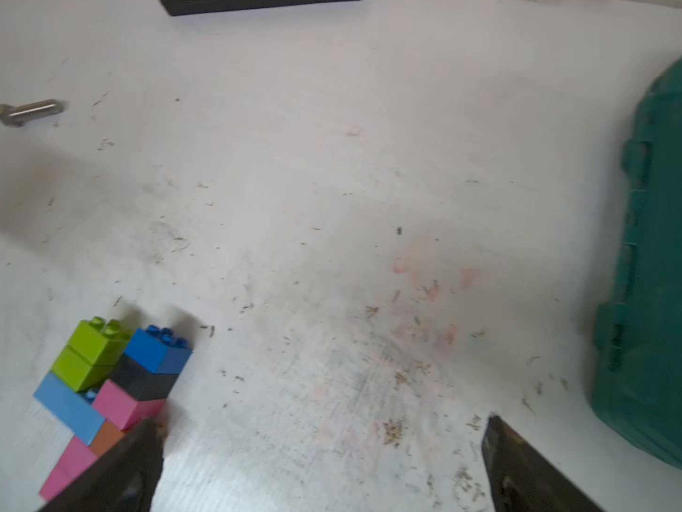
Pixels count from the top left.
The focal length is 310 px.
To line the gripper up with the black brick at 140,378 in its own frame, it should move 13.1 cm left and 8.2 cm down.
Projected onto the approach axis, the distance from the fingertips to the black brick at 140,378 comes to 10.2 cm.
